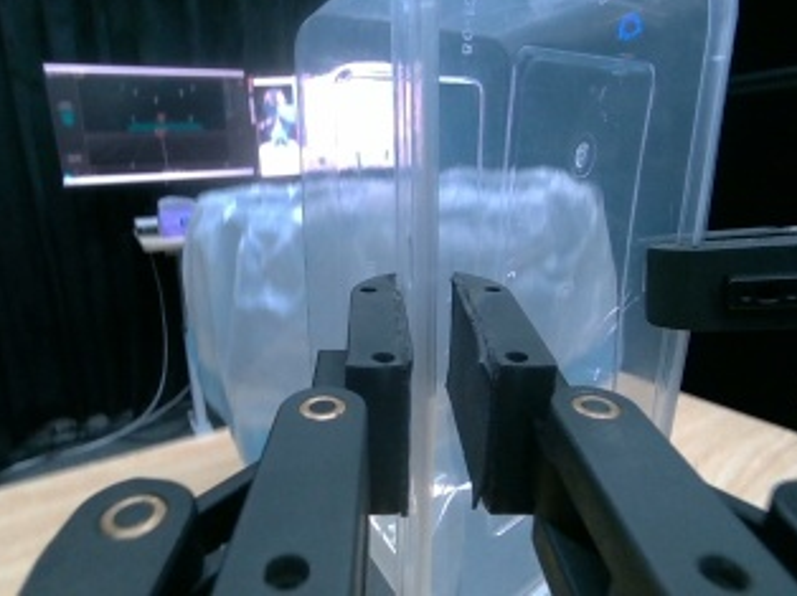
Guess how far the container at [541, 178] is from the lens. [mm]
approximately 185mm
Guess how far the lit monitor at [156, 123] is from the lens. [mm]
approximately 1761mm
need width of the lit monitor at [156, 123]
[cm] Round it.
approximately 35cm
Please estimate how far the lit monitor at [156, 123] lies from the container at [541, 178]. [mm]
approximately 1815mm
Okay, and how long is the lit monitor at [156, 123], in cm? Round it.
approximately 61cm
